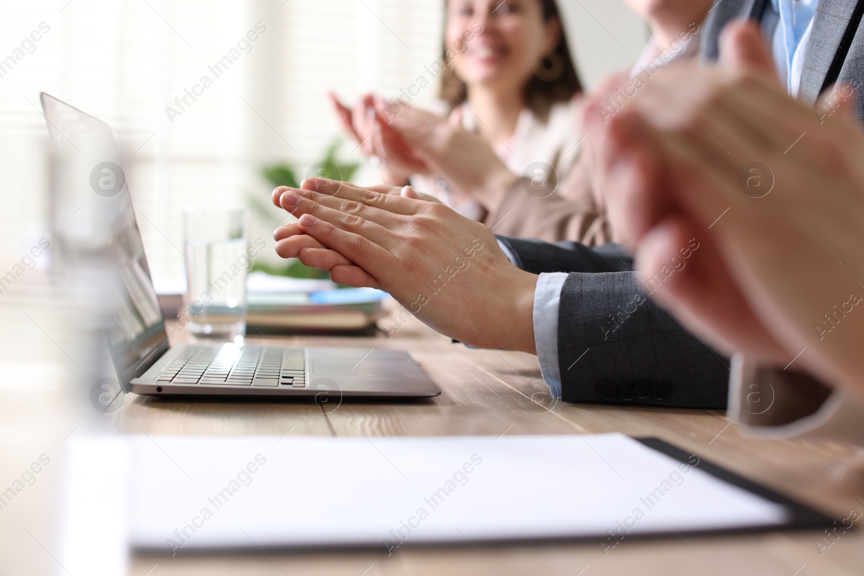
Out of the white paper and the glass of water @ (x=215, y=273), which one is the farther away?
The farther one is the glass of water.
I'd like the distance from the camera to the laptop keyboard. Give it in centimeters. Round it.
Approximately 69 cm.
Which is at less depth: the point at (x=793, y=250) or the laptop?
The point at (x=793, y=250) is nearer the lens.
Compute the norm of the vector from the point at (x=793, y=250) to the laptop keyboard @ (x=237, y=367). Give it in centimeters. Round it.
approx 39 cm
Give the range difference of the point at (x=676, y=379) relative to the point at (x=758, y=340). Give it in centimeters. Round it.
Roughly 20 cm.
